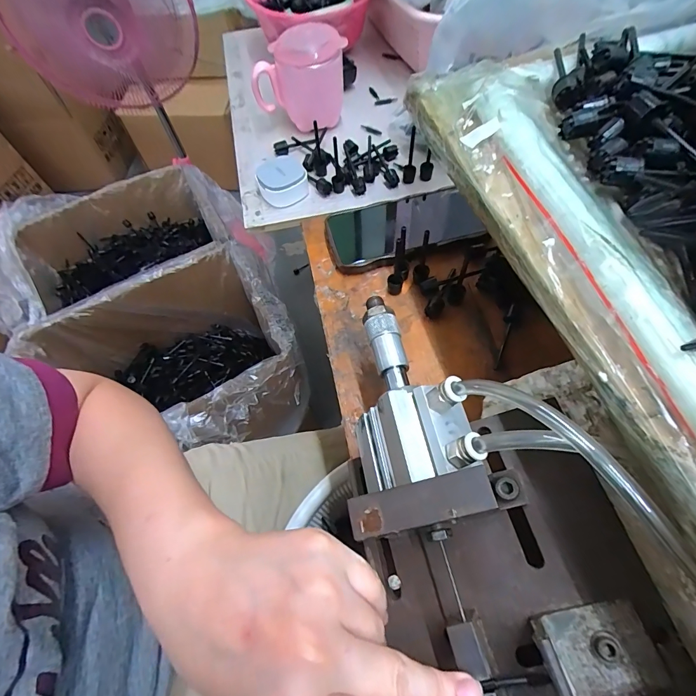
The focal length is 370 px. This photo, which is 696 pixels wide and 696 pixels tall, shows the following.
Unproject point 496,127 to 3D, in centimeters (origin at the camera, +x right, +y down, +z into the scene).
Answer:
(9.5, -14.1, 23.8)

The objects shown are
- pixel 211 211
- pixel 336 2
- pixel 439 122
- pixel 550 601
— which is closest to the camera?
pixel 550 601

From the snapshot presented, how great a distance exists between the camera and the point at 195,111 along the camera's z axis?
129.3 cm

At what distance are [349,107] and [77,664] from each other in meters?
0.63

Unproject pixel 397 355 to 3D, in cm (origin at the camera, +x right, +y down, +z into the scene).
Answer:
(3.3, 0.5, 25.0)

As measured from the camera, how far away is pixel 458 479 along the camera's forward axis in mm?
176

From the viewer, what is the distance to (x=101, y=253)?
0.94m

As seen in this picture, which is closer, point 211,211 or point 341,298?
point 341,298

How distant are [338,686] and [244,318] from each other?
0.82 m

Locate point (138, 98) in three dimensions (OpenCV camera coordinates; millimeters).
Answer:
(-468, -558, 833)

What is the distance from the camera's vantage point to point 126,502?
209 mm

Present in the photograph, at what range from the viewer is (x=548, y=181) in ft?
0.68

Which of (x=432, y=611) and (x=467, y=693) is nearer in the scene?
(x=467, y=693)

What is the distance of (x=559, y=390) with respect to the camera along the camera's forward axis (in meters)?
0.25

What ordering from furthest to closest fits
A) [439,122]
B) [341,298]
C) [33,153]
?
[33,153] → [341,298] → [439,122]

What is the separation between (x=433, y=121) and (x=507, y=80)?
0.176 ft

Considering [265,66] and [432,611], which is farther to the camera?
[265,66]

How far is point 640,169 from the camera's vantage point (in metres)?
0.19

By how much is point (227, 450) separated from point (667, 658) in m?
0.43

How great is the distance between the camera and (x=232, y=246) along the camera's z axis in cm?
76.8

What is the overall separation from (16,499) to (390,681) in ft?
0.74

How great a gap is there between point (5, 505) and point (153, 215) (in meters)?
0.93

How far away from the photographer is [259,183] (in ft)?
1.40
